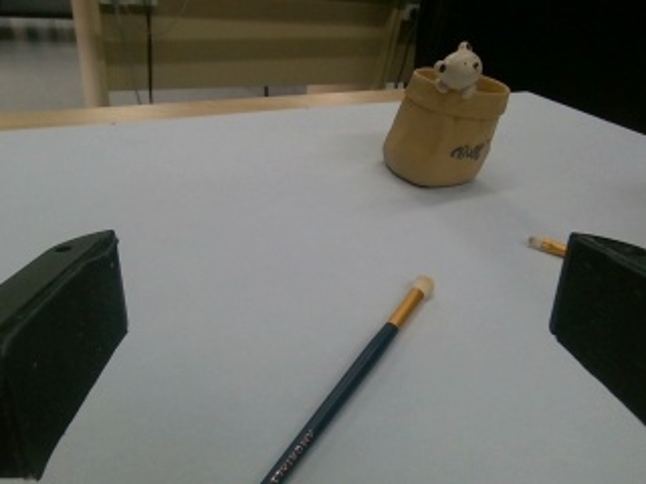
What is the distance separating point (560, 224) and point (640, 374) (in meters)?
0.299

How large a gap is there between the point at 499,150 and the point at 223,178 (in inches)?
11.59

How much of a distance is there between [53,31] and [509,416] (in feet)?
13.287

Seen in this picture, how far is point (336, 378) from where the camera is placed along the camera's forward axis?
0.190 metres

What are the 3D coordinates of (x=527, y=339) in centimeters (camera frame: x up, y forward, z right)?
(-5.0, 23.2, 10.5)

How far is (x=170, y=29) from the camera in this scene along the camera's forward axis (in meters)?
1.419

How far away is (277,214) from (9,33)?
3833 mm

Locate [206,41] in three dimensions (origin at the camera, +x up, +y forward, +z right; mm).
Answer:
(702, 1501, -407)

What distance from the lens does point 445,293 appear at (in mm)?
251

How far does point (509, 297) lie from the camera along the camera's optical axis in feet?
0.846

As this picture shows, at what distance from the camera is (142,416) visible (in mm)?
159

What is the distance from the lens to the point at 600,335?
84mm

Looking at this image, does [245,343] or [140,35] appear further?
[140,35]

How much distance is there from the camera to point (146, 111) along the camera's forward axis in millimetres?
454

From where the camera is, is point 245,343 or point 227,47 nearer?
point 245,343

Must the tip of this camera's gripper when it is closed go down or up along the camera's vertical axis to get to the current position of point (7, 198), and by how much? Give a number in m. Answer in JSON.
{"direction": "up", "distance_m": 0.029}

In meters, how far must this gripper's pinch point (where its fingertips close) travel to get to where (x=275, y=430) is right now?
0.090

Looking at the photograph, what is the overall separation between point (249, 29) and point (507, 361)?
63.17 inches

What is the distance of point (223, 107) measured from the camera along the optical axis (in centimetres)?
49.6

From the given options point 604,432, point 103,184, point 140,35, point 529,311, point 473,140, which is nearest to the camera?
point 604,432

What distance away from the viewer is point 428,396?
191 mm

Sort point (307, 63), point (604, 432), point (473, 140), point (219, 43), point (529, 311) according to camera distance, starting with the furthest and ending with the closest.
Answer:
point (307, 63) → point (219, 43) → point (473, 140) → point (529, 311) → point (604, 432)

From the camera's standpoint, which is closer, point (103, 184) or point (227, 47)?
point (103, 184)

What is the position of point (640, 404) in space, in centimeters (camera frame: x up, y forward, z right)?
(-2.7, 7.6, 5.3)

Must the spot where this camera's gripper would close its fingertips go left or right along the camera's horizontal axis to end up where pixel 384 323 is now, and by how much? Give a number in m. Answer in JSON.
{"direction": "right", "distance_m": 0.029}

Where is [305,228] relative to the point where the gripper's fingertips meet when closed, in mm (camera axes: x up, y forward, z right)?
(10, 169, -13)

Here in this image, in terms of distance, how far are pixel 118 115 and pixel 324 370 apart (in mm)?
366
